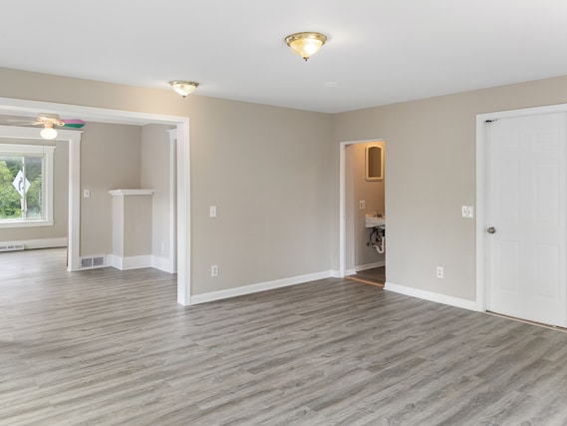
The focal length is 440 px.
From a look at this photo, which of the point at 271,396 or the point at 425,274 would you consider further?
the point at 425,274

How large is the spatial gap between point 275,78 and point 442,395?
10.0ft

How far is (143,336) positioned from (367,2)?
3278 millimetres

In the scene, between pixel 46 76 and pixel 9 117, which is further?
pixel 9 117

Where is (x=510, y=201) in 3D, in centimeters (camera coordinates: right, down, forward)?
(235, -12, 464)

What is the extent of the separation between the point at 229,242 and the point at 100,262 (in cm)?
319

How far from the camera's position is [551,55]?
354cm

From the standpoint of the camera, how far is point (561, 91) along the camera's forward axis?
4.20 metres

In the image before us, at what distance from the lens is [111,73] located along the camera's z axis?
13.2ft

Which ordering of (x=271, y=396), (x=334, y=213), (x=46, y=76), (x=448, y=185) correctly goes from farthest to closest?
(x=334, y=213) → (x=448, y=185) → (x=46, y=76) → (x=271, y=396)

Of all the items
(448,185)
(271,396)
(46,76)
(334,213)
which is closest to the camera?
(271,396)

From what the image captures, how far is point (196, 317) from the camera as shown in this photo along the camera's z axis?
461 cm

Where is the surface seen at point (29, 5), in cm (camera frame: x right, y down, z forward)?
(-147, -120, 251)

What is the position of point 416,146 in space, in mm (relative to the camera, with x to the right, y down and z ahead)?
(1610, -813, 5423)

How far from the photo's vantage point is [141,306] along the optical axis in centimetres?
501

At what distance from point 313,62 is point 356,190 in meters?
3.42

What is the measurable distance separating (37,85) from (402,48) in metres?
3.18

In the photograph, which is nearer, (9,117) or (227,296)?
(227,296)

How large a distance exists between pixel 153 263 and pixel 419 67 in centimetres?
535

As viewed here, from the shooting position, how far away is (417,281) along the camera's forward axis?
5.51m

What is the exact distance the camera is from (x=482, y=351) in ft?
12.2

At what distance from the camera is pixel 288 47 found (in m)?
3.30

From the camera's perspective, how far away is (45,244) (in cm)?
967
